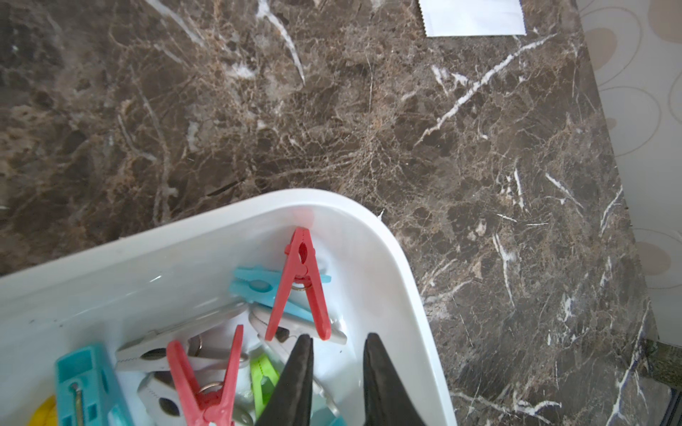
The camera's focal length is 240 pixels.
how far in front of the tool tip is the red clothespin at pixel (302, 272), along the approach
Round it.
About 0.04 meters.
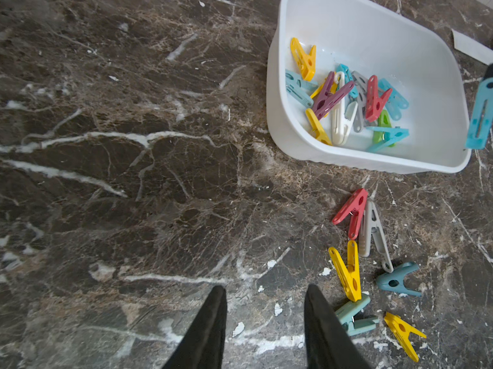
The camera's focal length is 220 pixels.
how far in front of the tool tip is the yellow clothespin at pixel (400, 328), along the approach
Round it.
About 0.08 meters.
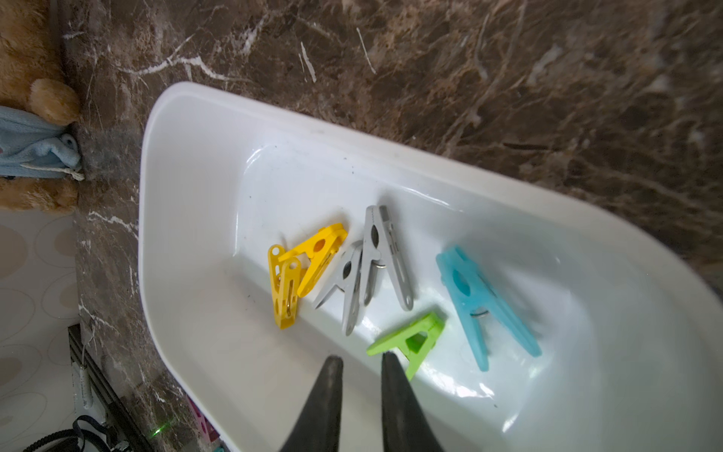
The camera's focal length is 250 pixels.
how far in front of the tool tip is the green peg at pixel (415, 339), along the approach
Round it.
About 0.04 meters.
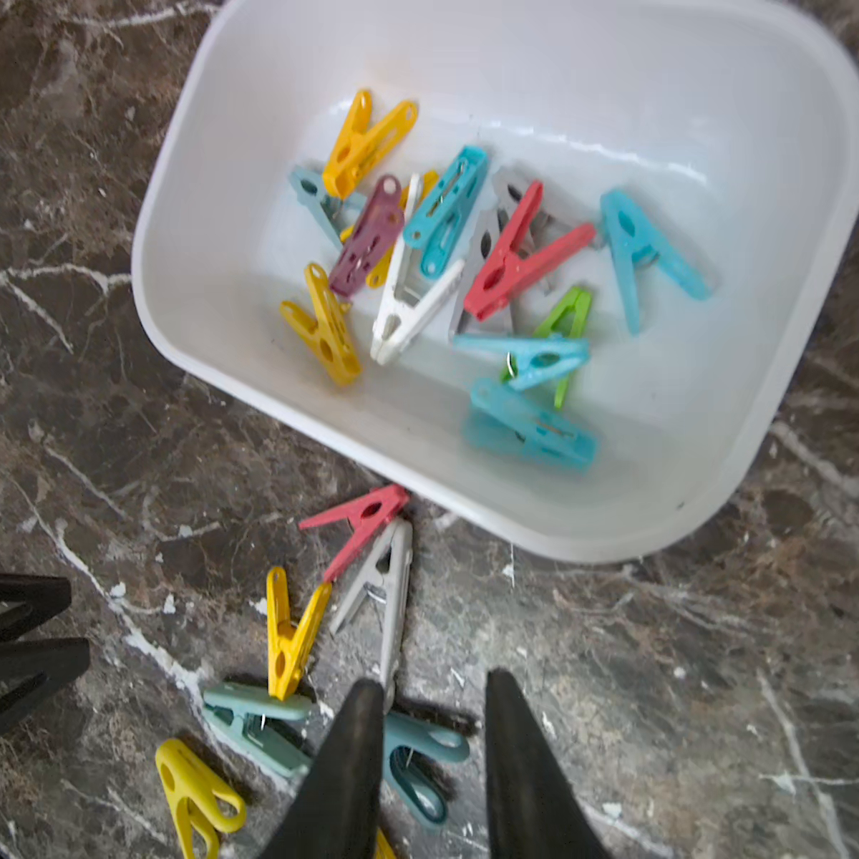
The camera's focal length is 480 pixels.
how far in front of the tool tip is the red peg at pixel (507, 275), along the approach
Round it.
About 0.14 meters.
